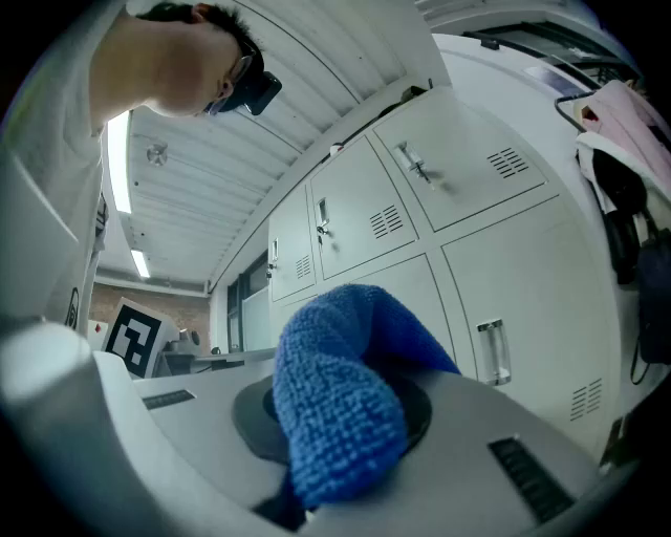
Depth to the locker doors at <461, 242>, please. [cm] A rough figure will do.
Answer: Estimated at 24 cm.
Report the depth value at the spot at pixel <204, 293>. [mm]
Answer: Looks like 3626 mm.
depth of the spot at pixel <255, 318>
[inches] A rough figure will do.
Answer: Close to 106 in.
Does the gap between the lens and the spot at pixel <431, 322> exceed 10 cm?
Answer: Yes
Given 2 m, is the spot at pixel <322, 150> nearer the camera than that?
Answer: Yes
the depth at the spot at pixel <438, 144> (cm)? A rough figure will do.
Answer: 28 cm.
